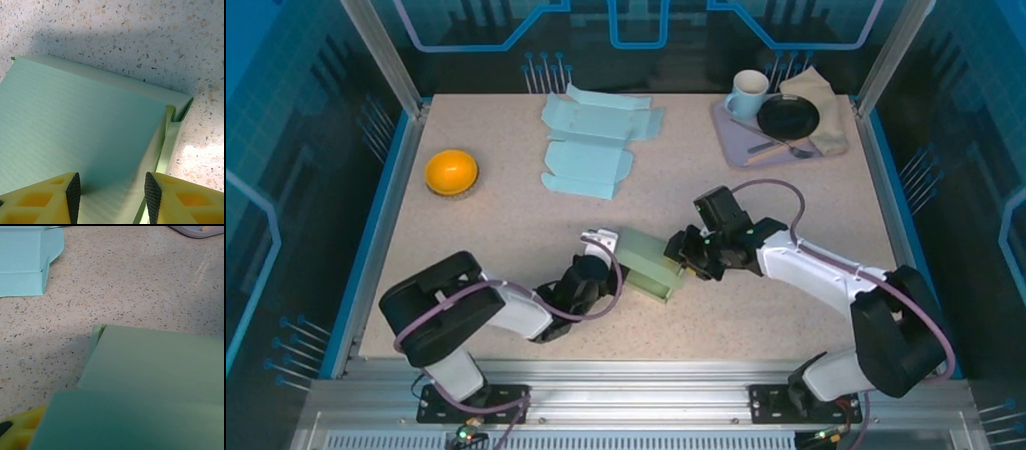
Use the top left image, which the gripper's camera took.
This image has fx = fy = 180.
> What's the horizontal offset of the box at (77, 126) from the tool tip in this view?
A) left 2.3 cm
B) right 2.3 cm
A
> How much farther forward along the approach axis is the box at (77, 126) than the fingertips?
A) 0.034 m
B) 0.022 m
A
